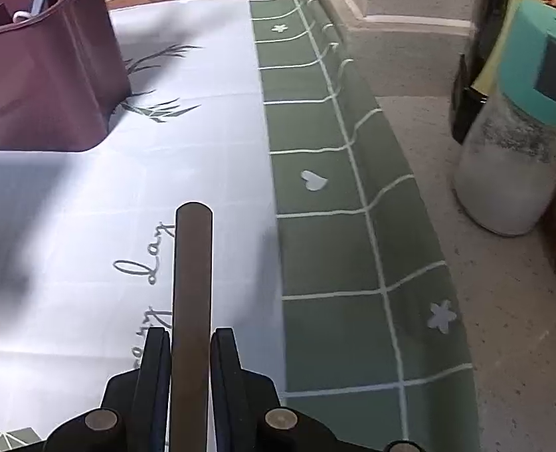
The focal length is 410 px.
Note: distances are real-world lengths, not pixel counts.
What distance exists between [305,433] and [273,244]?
13.9cm

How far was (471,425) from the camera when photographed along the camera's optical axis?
13.6 centimetres

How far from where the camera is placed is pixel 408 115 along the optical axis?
272 mm

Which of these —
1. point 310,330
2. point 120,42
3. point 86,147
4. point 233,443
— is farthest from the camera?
point 120,42

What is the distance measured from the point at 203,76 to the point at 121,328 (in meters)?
0.207

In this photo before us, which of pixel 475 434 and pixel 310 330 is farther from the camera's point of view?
pixel 310 330

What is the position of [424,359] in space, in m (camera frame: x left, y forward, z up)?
(-0.065, 0.162, -0.055)

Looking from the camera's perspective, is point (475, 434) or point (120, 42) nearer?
point (475, 434)

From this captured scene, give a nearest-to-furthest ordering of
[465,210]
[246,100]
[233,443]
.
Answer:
[233,443] → [465,210] → [246,100]

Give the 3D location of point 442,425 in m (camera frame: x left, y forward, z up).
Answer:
(-0.071, 0.144, -0.078)

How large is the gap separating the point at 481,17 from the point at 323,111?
12.9 cm

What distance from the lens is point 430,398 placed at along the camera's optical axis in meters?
0.153

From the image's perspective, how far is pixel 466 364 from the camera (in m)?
0.149

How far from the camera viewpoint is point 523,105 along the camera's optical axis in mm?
156

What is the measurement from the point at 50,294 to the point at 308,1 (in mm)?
295

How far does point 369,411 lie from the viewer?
0.507ft

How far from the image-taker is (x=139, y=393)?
82 millimetres

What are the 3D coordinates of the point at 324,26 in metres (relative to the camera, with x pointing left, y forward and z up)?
(-0.041, 0.280, 0.147)

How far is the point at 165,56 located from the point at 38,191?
0.547 feet

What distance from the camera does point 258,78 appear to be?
0.972 ft

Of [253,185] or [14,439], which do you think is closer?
[14,439]

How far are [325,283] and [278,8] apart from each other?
30.6 cm

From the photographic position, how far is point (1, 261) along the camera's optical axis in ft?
0.657
